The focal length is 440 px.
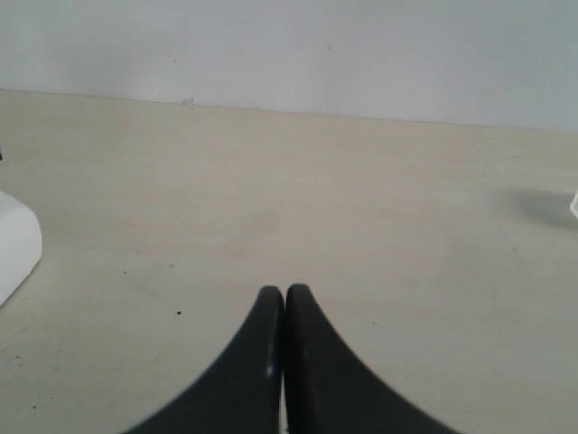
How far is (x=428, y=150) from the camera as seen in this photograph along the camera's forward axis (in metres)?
0.60

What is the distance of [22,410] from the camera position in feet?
0.92

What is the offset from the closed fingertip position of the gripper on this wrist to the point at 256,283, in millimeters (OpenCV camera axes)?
(-26, 41, 259)

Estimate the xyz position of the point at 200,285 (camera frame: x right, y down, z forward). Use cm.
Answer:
(-7.3, 7.4, 37.5)

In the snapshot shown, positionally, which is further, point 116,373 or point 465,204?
point 465,204

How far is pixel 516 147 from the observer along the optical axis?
620 mm

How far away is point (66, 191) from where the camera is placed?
484 millimetres

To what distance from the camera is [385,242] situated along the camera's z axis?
1.420 ft

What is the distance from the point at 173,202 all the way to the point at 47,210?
0.12 m

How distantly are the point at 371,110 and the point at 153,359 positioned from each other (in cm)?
48.4

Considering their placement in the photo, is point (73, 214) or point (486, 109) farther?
point (486, 109)

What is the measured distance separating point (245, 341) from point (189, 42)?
622 millimetres

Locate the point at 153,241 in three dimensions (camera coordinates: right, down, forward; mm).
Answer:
(-126, 42, 420)

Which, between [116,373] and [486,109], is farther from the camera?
[486,109]

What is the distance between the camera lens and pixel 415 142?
0.62 meters

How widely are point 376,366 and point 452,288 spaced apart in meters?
0.11

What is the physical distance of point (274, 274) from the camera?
1.279 ft

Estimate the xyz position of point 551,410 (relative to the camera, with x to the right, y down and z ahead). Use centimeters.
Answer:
(17.3, 14.0, 29.5)

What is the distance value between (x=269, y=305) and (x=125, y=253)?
0.33 meters

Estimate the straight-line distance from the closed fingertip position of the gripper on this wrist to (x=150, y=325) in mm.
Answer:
249

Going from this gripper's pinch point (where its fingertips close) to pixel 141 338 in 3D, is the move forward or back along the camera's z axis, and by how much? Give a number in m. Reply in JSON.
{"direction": "forward", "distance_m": 0.208}

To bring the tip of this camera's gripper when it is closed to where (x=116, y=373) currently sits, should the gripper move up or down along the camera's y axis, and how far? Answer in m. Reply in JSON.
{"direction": "down", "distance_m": 0.087}

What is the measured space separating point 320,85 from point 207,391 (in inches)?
24.39

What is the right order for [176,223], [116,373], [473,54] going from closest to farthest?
1. [116,373]
2. [176,223]
3. [473,54]

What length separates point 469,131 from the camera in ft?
2.16

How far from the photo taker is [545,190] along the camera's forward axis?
0.53 m

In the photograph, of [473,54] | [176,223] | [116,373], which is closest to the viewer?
[116,373]
